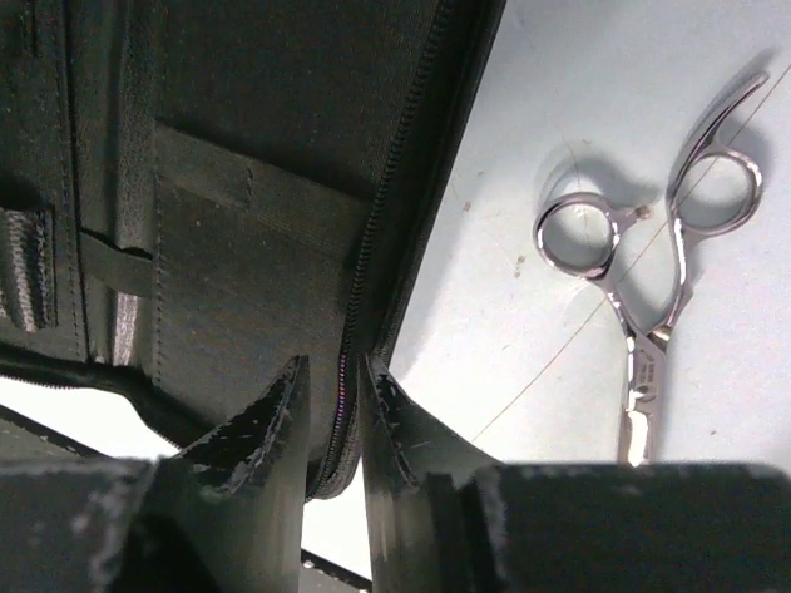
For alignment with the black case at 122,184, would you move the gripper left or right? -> left
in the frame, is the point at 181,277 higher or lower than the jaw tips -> higher
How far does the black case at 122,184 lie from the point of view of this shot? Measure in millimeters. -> 174 mm
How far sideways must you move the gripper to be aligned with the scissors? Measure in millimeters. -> right 101 mm
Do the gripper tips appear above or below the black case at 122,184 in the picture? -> below
